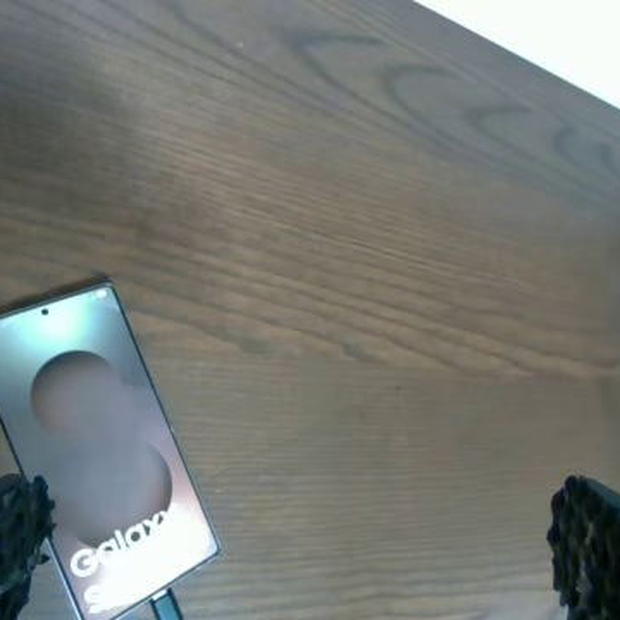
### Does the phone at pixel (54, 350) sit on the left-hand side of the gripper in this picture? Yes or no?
Yes

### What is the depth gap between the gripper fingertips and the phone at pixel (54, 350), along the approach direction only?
Around 17.8 centimeters forward.

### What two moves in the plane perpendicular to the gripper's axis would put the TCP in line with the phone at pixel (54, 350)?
The gripper should go 12.8 centimeters left and 7.2 centimeters down.

